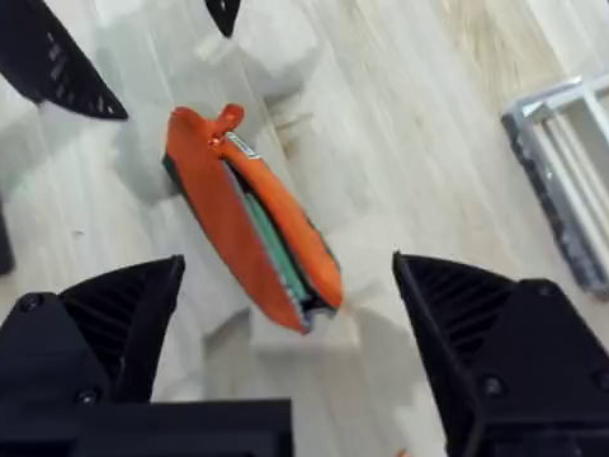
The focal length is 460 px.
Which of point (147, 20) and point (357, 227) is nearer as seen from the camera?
point (357, 227)

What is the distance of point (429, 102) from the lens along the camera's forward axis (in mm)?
503

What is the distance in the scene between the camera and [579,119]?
437 mm

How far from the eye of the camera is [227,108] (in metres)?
0.378

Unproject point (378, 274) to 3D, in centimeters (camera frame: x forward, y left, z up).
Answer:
(46.5, -7.3, -4.6)

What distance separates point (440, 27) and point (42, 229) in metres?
0.477

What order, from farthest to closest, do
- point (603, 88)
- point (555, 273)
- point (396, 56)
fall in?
1. point (396, 56)
2. point (555, 273)
3. point (603, 88)

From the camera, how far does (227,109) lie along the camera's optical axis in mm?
378

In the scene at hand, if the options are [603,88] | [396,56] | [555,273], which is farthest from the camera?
[396,56]

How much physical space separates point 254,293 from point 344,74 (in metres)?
0.259

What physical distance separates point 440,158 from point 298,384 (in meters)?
0.271

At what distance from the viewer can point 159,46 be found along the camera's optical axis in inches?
19.75

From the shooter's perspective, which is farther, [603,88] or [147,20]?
[147,20]

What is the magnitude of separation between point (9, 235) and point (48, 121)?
126mm

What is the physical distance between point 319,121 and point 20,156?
0.314 metres

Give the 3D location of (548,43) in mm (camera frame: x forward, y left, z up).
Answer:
(524, -271, 206)

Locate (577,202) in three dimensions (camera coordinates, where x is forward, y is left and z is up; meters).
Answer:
(0.438, -0.251, 0.024)

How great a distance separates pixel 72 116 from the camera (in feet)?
1.578

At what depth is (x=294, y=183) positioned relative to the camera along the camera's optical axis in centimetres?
47.8

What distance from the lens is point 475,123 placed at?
0.501 metres

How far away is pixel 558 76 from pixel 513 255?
20.9cm

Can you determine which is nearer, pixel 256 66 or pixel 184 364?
pixel 184 364

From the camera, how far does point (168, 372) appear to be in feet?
1.430
